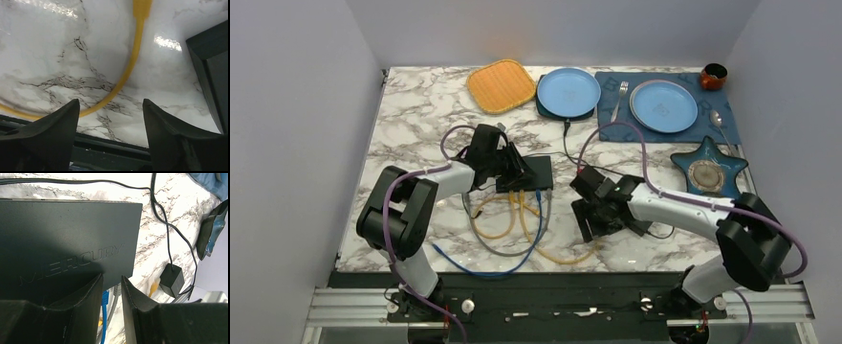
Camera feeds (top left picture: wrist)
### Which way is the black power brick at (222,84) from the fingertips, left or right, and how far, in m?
right: 0.081 m

